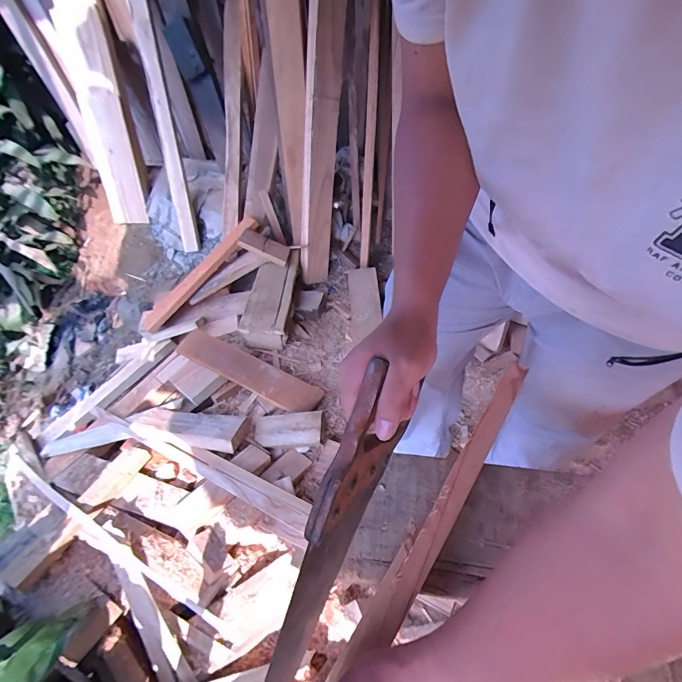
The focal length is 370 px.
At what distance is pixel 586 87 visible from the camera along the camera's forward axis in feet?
0.692

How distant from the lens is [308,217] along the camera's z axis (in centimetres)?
153.3

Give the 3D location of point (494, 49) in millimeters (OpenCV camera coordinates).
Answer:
(103, -195, 249)

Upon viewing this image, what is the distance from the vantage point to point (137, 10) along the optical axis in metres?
1.500

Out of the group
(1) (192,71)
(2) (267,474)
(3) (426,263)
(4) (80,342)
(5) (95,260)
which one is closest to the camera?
(3) (426,263)

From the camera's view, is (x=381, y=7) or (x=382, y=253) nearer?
(x=381, y=7)

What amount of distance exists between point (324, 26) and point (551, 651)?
1.591 m

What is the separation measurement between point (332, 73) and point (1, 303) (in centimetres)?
217.3

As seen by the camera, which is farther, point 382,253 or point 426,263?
point 382,253

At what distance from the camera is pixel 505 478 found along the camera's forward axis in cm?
48.3

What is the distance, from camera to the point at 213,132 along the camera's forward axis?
1.722 m

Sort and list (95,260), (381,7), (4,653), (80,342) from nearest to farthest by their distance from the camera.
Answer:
(4,653)
(381,7)
(80,342)
(95,260)

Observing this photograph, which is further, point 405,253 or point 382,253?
point 382,253

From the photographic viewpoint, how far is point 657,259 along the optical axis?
0.232 metres

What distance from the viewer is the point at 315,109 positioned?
135.2 cm

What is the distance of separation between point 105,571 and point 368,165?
1.573m

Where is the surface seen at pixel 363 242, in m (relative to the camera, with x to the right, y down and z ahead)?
(0.097, -0.427, 1.612)

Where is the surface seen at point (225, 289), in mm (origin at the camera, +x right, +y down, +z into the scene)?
(-501, -220, 1601)

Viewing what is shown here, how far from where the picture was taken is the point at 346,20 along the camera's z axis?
126.8 centimetres

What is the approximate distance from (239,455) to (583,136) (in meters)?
1.109

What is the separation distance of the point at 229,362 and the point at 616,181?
4.006 ft

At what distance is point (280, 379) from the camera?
1284 mm

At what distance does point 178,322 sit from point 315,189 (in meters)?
0.781
